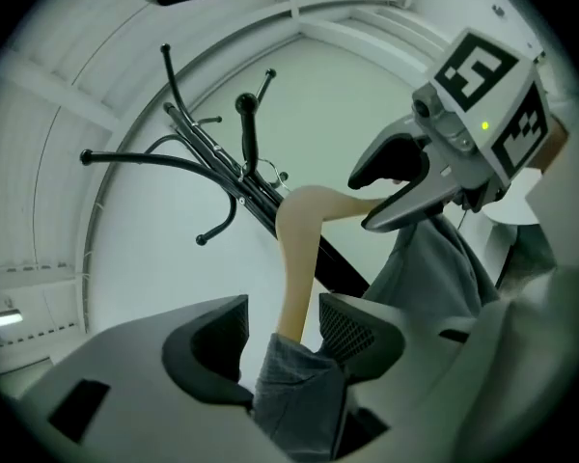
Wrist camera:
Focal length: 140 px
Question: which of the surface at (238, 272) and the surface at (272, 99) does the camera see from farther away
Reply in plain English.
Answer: The surface at (272, 99) is further away.

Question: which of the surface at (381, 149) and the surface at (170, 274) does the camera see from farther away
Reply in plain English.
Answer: The surface at (170, 274) is further away.

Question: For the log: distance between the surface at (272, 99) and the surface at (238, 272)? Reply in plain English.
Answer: About 108.0cm.

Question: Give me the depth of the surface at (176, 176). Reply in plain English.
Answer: 63.5cm or so.

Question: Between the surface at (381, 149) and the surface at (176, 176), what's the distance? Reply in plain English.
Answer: It comes to 90.0cm.

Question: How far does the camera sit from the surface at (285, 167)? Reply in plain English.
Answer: About 76.1cm.

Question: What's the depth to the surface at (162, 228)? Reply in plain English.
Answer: That's 65.1cm.

